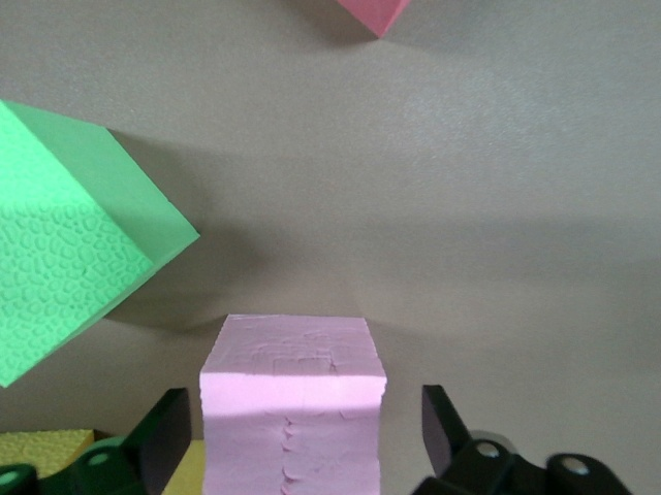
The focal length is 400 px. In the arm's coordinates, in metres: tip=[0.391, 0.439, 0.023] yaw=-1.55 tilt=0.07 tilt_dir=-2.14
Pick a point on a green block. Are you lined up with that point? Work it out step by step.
Green block: pixel (88, 227)
Where the gripper would land: (306, 394)
Offset right in the picture ≈ -0.059 m
Offset up in the picture ≈ 0.073 m
Picture right, in the arm's axes = (cos(yaw), sin(yaw)) = (cos(-1.55), sin(-1.55)) = (0.021, -1.000)
Picture up, in the arm's axes = (-sin(yaw), cos(yaw)) = (1.000, 0.021)
Move = offset right × picture right + offset up × picture up = -0.059 × (0.021, -1.000) + 0.073 × (1.000, 0.021) = (0.072, 0.061) m
Target = tip + move = (0.391, 0.439) + (0.072, 0.061) = (0.463, 0.500) m
Distance to move = √(0.072² + 0.061²) = 0.094 m
Lined up (within 0.02 m)? 0.094 ≥ 0.02, so no
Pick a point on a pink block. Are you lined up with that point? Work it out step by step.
Pink block: pixel (292, 386)
Where the gripper would land: (306, 394)
Offset right in the picture ≈ -0.005 m
Offset up in the picture ≈ 0.022 m
Picture right, in the arm's axes = (cos(yaw), sin(yaw)) = (cos(-1.55), sin(-1.55)) = (0.021, -1.000)
Picture up, in the arm's axes = (-sin(yaw), cos(yaw)) = (1.000, 0.021)
Move = offset right × picture right + offset up × picture up = -0.005 × (0.021, -1.000) + 0.022 × (1.000, 0.021) = (0.022, 0.005) m
Target = tip + move = (0.391, 0.439) + (0.022, 0.005) = (0.413, 0.444) m
Distance to move = √(0.022² + 0.005²) = 0.023 m
Lined up (within 0.02 m)? 0.023 ≥ 0.02, so no
